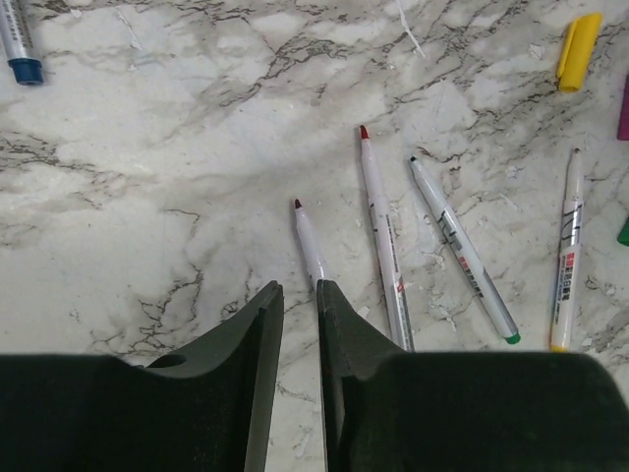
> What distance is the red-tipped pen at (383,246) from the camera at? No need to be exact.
20 cm
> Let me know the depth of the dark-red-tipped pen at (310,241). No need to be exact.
19 cm
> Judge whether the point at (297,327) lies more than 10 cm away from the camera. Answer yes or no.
Yes
